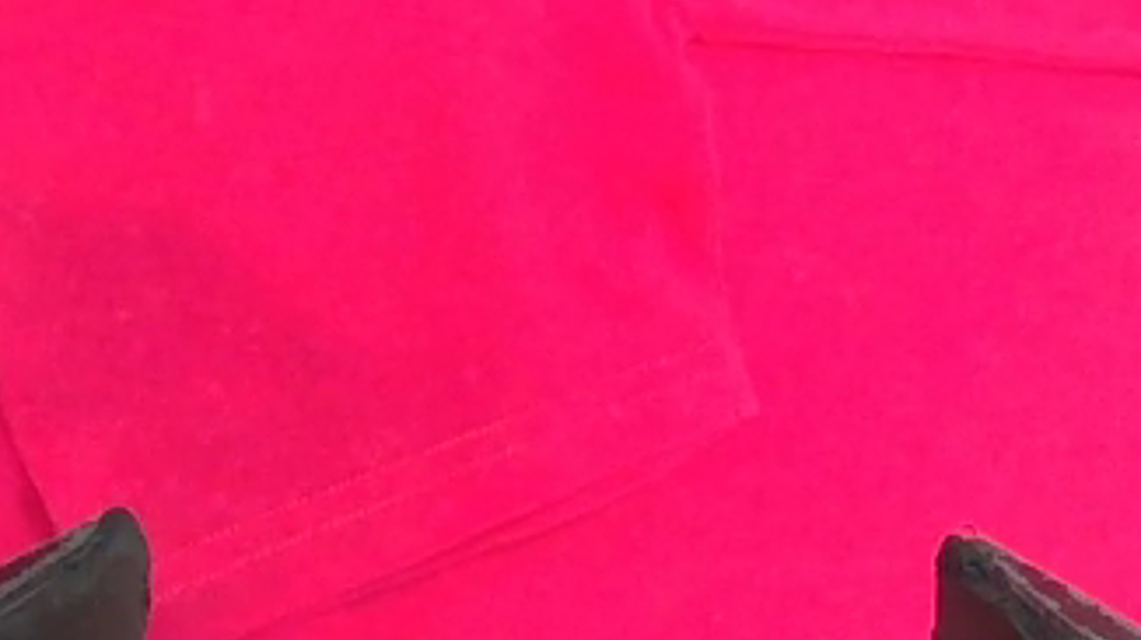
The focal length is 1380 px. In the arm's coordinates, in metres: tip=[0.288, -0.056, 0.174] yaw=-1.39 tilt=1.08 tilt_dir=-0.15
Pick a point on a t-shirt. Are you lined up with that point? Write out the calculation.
T-shirt: pixel (568, 152)
Spot straight below the gripper: (174, 543)
Offset right in the picture ≈ 0.087 m
Offset up in the picture ≈ 0.095 m
Picture right, in the arm's axes = (cos(yaw), sin(yaw)) = (cos(-1.39), sin(-1.39)) = (0.180, -0.984)
Picture up, in the arm's axes = (-sin(yaw), cos(yaw)) = (0.984, 0.180)
Move = offset right × picture right + offset up × picture up = 0.087 × (0.180, -0.984) + 0.095 × (0.984, 0.180) = (0.109, -0.069) m
Target = tip + move = (0.288, -0.056) + (0.109, -0.069) = (0.397, -0.125) m
Length of the move = √(0.109² + (-0.069)²) = 0.129 m
Lined up (within 0.02 m)? 0.129 ≥ 0.02, so no
